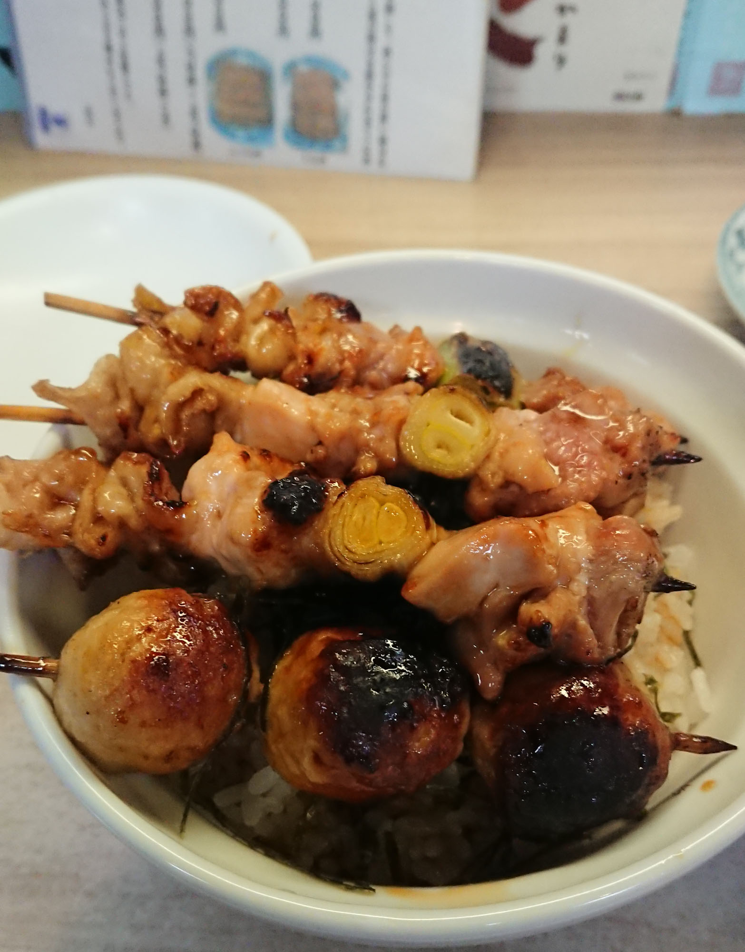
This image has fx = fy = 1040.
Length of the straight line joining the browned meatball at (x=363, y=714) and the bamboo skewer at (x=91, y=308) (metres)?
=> approx 0.097 m
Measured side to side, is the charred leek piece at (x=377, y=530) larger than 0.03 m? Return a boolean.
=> false
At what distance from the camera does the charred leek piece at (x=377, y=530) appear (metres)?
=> Around 0.170 m.
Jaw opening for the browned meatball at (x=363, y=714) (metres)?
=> Close to 0.032 m.
